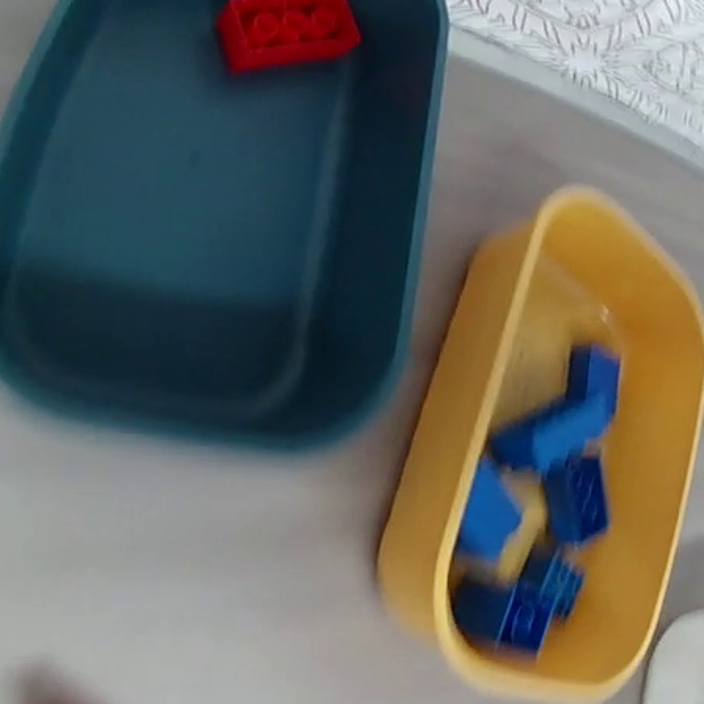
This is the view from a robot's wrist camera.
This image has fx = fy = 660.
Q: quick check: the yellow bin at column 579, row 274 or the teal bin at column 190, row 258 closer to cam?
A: The teal bin
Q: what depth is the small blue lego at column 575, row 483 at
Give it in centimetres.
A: 36.3 cm
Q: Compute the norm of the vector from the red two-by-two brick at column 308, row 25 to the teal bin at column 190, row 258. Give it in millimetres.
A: 132 mm
